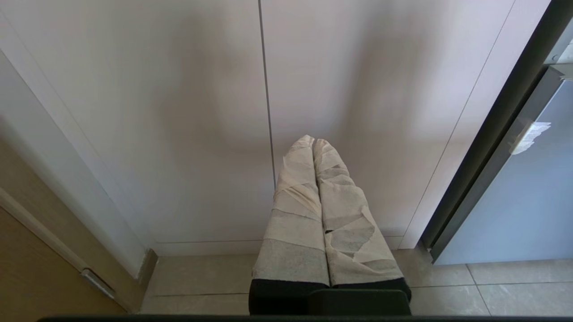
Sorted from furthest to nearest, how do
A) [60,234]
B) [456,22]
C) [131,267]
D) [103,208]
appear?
[131,267]
[103,208]
[60,234]
[456,22]

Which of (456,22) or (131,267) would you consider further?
(131,267)

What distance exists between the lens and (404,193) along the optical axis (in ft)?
2.93

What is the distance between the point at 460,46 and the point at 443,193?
1.588ft

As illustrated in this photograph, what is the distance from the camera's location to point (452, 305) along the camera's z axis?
1.00 metres

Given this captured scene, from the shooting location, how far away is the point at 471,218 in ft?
2.80

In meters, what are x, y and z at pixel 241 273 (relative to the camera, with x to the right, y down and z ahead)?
(-0.160, 0.403, 1.080)

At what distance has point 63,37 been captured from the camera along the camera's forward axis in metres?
0.53

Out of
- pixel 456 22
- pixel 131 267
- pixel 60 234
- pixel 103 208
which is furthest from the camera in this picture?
pixel 131 267

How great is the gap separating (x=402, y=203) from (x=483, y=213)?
22.0 centimetres

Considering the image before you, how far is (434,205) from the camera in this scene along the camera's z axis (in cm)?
94.5

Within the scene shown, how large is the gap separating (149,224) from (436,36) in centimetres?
93.7

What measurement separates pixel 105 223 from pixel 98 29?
530 mm

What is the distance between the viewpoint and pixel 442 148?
2.517ft

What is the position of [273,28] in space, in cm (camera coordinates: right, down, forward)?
(-2.0, -24.6, 53.7)

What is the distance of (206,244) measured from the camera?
3.485ft

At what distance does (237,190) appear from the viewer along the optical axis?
856 millimetres

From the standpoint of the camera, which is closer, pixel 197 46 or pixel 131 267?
pixel 197 46

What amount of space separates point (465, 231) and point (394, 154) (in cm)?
38.2

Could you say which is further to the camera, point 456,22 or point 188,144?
point 188,144

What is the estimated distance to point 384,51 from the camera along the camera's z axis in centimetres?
57.4

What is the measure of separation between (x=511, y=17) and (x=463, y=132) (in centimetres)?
27.4

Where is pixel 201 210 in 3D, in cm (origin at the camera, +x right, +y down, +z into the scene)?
(-26.0, 14.6, 91.4)
